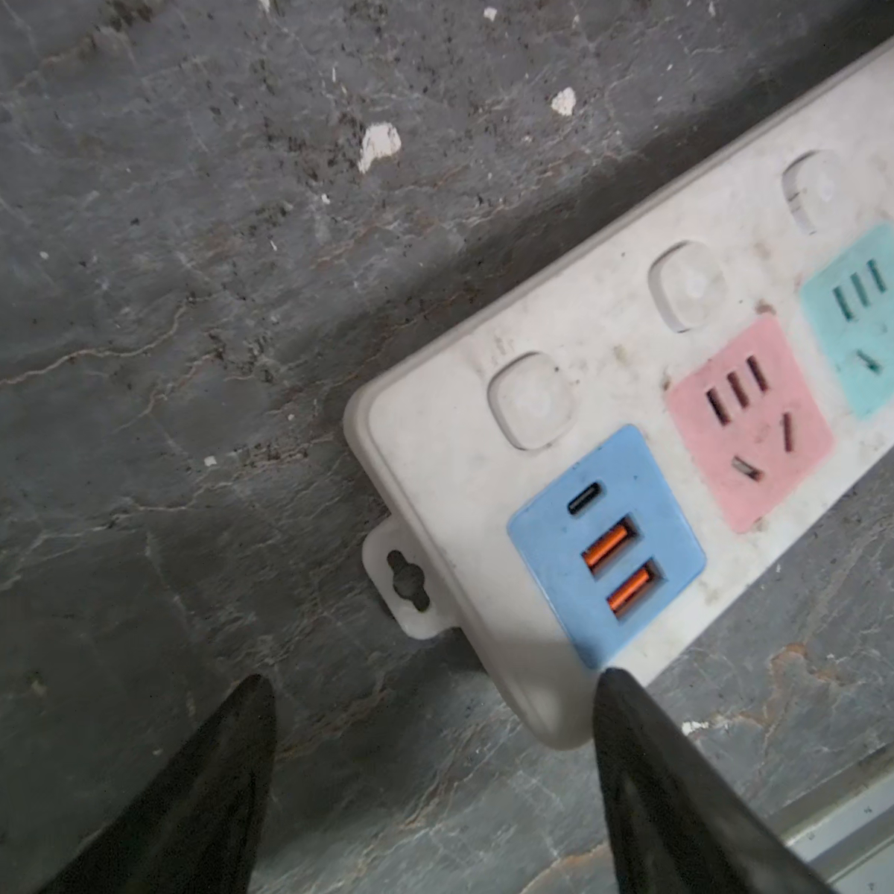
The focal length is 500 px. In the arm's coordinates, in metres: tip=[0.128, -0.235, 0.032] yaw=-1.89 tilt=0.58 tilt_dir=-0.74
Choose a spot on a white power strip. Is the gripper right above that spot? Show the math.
White power strip: pixel (607, 448)
Going straight down, the gripper lands at: (404, 660)
Gap right in the picture ≈ 0.034 m
Gap up in the picture ≈ 0.047 m
Picture right, in the arm's axes = (cos(yaw), sin(yaw)) = (cos(-1.89), sin(-1.89)) = (-0.314, -0.949)
Picture up, in the arm's axes = (-sin(yaw), cos(yaw)) = (0.949, -0.314)
Move = gap right * picture right + gap up * picture up = 0.034 * (-0.314, -0.949) + 0.047 * (0.949, -0.314) = (0.034, -0.047) m
New position = tip + move = (0.128, -0.235) + (0.034, -0.047) = (0.162, -0.282) m
Length of the move = sqrt(0.034^2 + (-0.047)^2) = 0.058 m
Lined up (within 0.02 m)? 0.058 >= 0.02, so no
